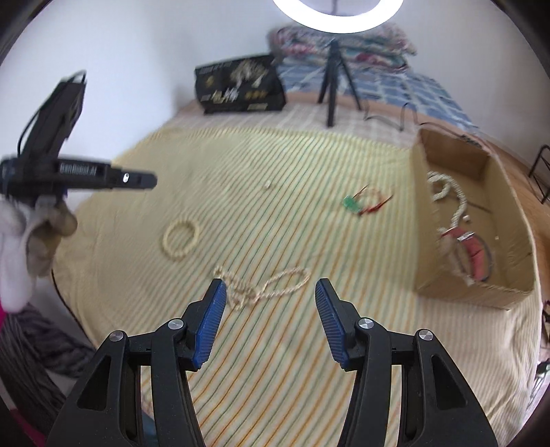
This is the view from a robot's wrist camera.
Estimate the real-world distance between the spot at x=414, y=305 and the spot at x=386, y=250.
[1] 10.1 cm [2] 4.5 cm [3] 6.8 cm [4] 15.0 cm
[3]
How much distance separates the camera from the spot at x=414, y=305?
[1] 3.5 cm [2] 7.6 cm [3] 16.4 cm [4] 35.6 cm
[3]
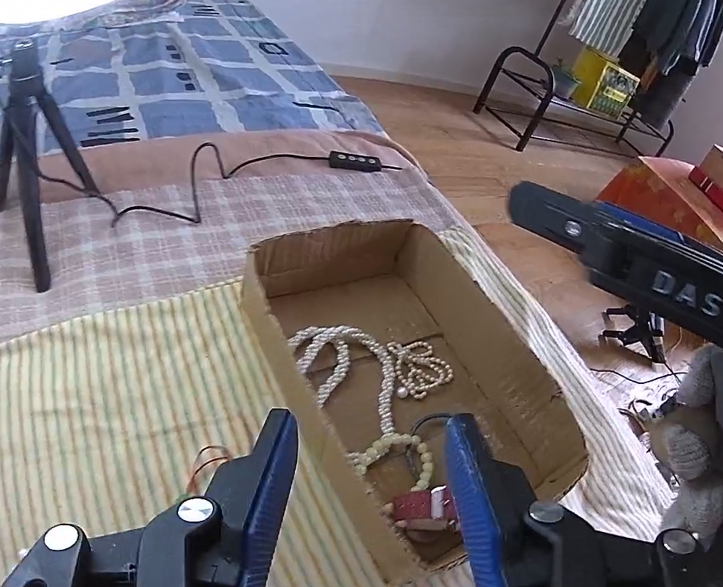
Estimate the real-world distance between the spot at x=401, y=396 and the spot at x=168, y=156.
[1] 74.3 cm [2] 36.8 cm
[2]
How much distance separates the camera from the spot at x=418, y=86?
[1] 1681.4 cm [2] 811.9 cm [3] 392.1 cm [4] 189.3 cm
[4]
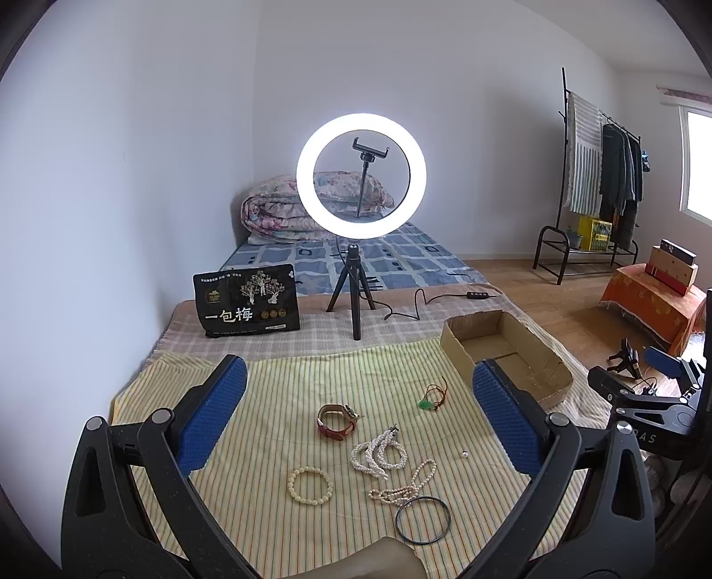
Estimate the real-world distance between the spot at x=519, y=152 and the spot at x=471, y=159.
[1] 86.2 cm [2] 45.9 cm
[2]
How much distance separates the camera from the spot at x=493, y=406?
[1] 4.3 cm [2] 8.5 cm [3] 16.8 cm
[2]
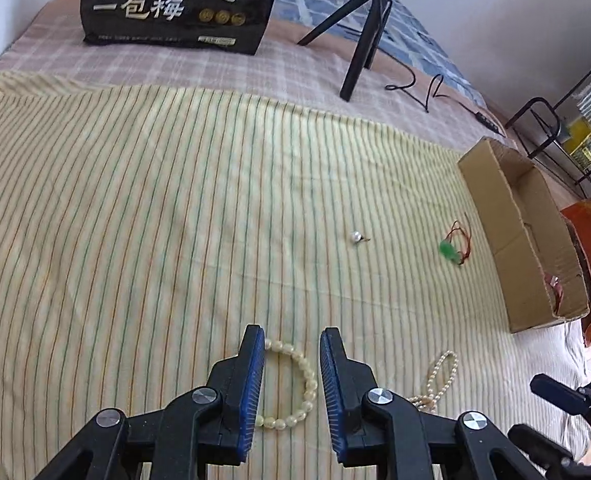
Estimate the real-world distance between the spot at x=347, y=437 and the spot at x=113, y=360.
[1] 14.9 cm [2] 7.7 cm [3] 4.0 cm
[1]
How much distance separates the camera from the spot at x=437, y=379?
[1] 32.9 cm [2] 22.4 cm
[2]
